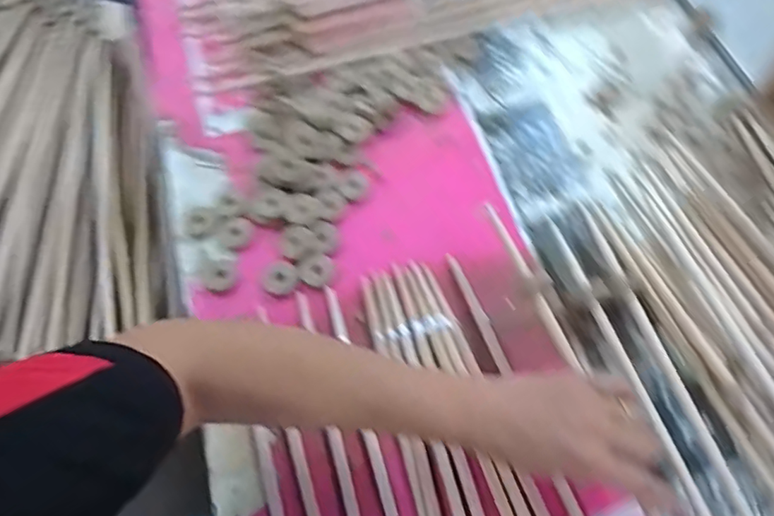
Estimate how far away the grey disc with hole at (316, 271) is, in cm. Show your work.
Edge pixels: (298, 271), (334, 271)
True size ≈ 3.8 cm
Size in pixels = 334 − 298 = 36 px
Focal length ≈ 550 px
Distance = focal length × true size / size in pixels = 550 × 3.8 / 36 = 58.1 cm
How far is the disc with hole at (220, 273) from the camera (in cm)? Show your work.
Edge pixels: (197, 275), (238, 275)
True size ≈ 4.2 cm
Size in pixels = 238 − 197 = 41 px
Distance = focal length × true size / size in pixels = 550 × 4.2 / 41 = 56.3 cm
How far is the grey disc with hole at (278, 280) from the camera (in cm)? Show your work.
Edge pixels: (261, 279), (299, 279)
True size ≈ 3.9 cm
Size in pixels = 299 − 261 = 38 px
Distance = focal length × true size / size in pixels = 550 × 3.9 / 38 = 56.4 cm
